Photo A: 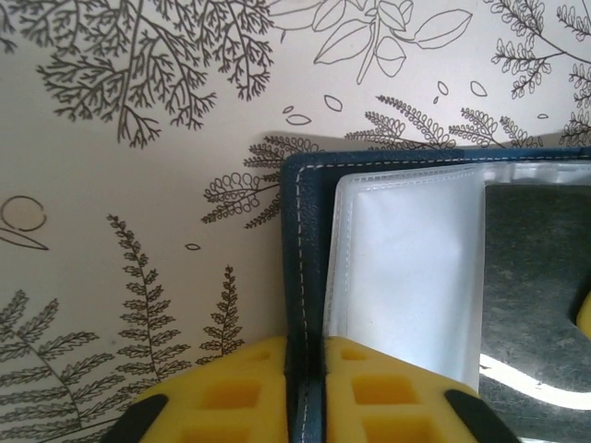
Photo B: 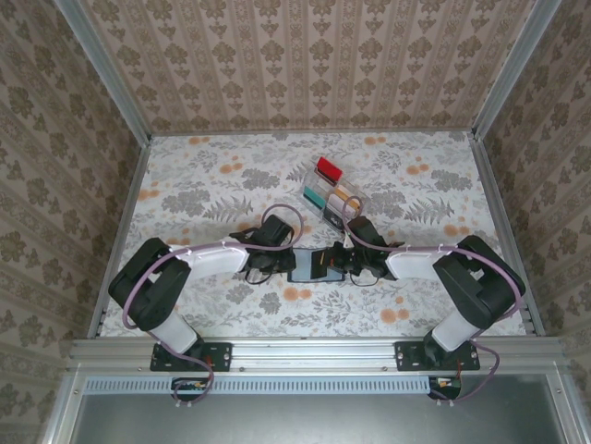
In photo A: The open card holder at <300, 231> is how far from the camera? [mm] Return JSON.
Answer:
{"estimate_mm": 85}
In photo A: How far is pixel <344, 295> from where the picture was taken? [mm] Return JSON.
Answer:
{"estimate_mm": 92}
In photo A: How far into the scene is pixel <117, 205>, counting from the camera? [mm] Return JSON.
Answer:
{"estimate_mm": 77}
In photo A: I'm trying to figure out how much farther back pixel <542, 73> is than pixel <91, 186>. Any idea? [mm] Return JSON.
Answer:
{"estimate_mm": 39}
